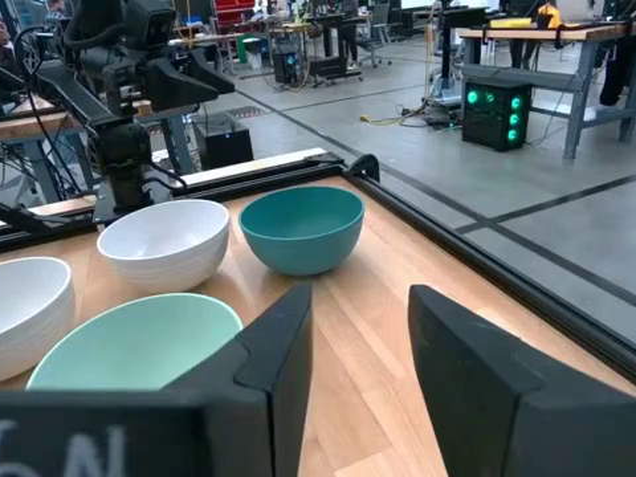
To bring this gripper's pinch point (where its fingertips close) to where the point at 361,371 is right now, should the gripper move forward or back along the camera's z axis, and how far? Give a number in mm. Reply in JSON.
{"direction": "forward", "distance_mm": 261}

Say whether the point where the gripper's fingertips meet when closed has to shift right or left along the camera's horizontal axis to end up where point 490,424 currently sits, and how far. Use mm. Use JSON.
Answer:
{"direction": "right", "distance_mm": 17}

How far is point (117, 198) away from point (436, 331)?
0.695 metres

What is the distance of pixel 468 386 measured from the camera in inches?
2.88

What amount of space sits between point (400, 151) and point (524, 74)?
3.723ft

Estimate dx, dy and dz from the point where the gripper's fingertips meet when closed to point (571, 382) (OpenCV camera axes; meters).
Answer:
(0.027, 0.003, -0.048)

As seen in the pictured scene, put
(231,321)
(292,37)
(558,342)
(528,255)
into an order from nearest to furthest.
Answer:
(231,321) → (558,342) → (528,255) → (292,37)

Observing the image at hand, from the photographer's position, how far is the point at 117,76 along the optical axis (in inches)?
17.97

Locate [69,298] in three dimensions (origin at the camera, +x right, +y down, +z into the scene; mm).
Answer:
(-243, 59, 413)

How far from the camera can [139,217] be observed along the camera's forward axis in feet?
1.770

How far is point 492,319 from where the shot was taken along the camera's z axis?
0.411 metres

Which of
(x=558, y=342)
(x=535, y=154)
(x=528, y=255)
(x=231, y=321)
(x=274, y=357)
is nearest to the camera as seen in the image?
(x=274, y=357)

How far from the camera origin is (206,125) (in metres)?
2.873

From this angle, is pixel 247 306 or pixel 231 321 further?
pixel 247 306

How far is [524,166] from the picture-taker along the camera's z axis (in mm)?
3247

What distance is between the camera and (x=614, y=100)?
3609mm

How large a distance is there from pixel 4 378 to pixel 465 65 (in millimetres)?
4113

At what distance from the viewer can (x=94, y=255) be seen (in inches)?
23.96

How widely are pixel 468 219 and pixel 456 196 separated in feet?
1.136

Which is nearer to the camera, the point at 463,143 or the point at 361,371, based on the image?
the point at 361,371

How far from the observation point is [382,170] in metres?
3.487

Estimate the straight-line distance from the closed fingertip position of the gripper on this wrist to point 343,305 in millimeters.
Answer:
350

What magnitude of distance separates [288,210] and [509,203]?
8.223 ft

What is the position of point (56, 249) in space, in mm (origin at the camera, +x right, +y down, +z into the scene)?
(-396, 17, 638)

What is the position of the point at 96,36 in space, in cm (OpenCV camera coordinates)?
(-28.0, -25.5, 53.1)

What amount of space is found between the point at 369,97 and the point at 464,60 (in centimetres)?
167.4

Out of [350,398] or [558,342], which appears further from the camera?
[558,342]
